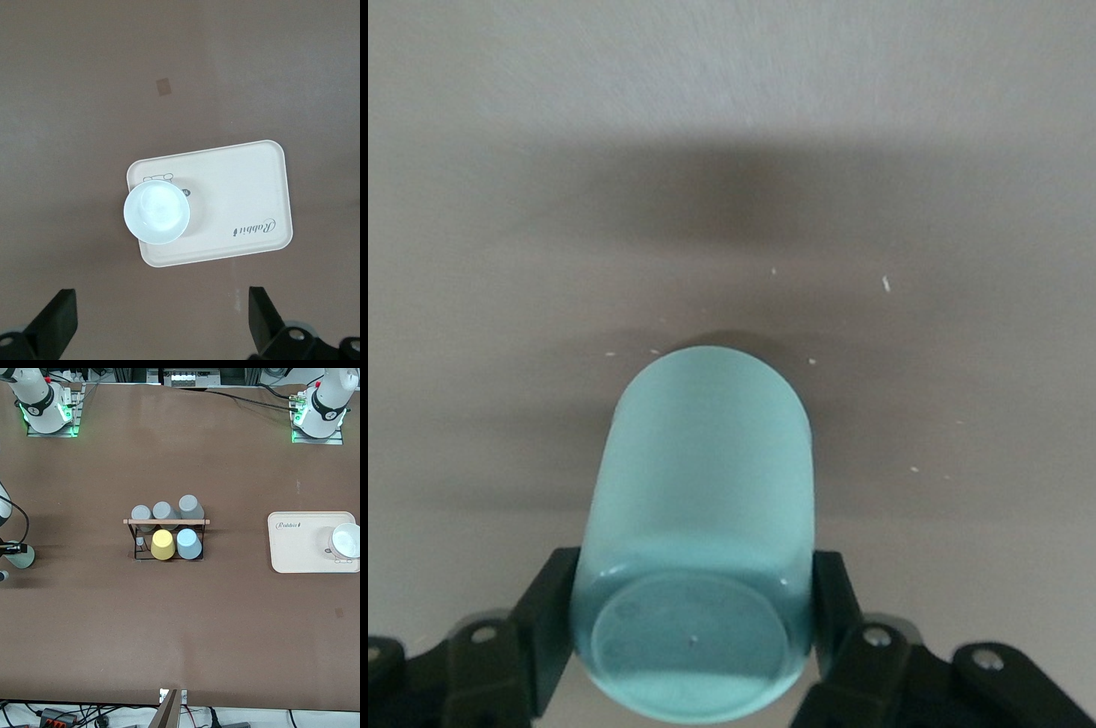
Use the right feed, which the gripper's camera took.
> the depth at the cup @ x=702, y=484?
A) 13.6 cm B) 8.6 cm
A
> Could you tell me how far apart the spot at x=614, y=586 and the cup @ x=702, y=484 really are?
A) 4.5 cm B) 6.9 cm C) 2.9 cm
C
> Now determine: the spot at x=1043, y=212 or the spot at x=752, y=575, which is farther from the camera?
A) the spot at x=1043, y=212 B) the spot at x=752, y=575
A
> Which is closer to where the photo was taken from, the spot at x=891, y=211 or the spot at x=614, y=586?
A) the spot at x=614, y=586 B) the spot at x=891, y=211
A
